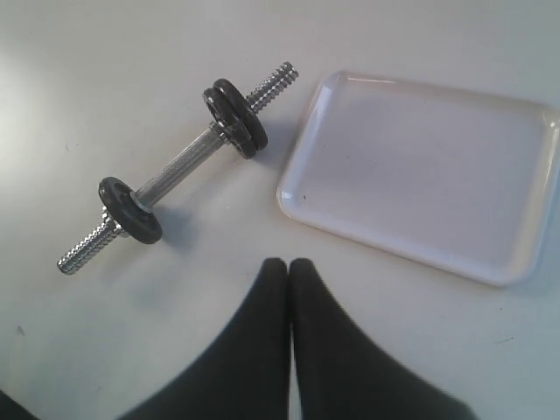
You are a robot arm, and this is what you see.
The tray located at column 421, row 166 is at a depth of 49.1 cm.
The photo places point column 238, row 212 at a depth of 53.3 cm.
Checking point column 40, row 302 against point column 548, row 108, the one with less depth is point column 548, row 108.
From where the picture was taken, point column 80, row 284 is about 55.7 cm away.
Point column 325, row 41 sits 59.6 cm from the camera.
